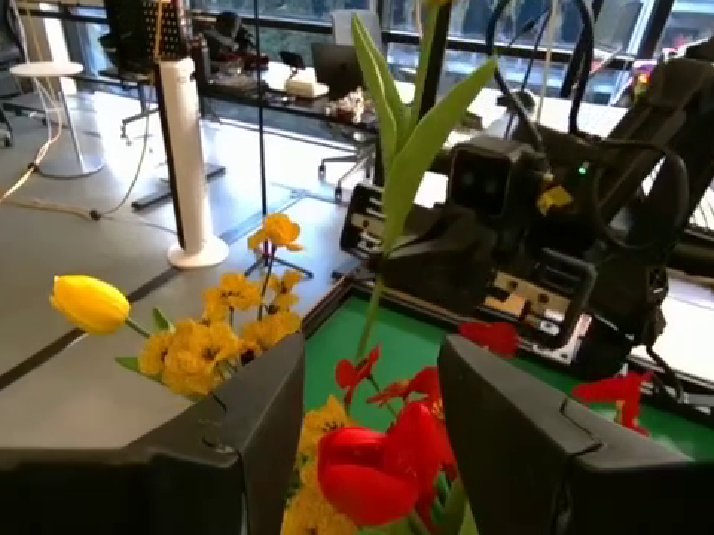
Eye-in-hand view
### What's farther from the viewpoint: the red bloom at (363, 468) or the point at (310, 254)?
point at (310, 254)

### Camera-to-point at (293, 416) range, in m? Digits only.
0.09

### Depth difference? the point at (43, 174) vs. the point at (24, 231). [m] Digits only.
0.60

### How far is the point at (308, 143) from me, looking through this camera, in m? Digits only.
3.87

